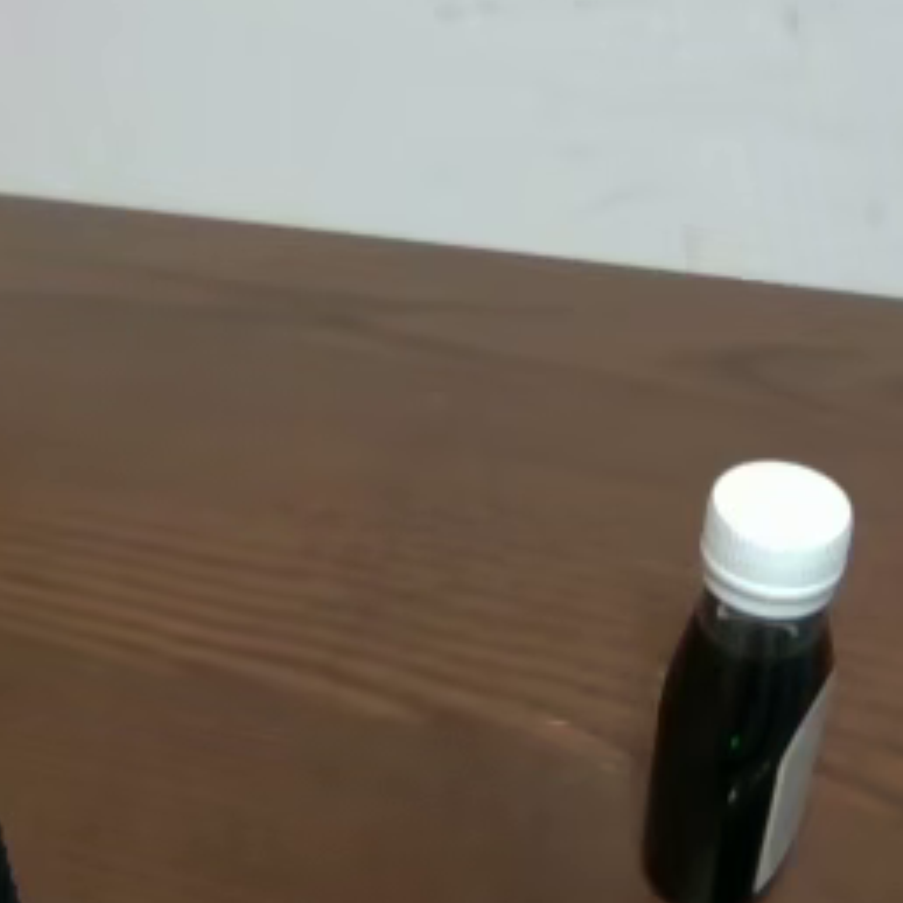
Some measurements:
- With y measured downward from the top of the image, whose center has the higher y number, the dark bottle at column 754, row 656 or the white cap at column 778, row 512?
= the dark bottle
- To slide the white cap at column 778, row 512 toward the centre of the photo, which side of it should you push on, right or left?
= right
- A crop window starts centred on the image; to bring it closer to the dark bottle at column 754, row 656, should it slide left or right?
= right
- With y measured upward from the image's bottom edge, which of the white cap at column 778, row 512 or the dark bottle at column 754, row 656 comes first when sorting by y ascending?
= the dark bottle
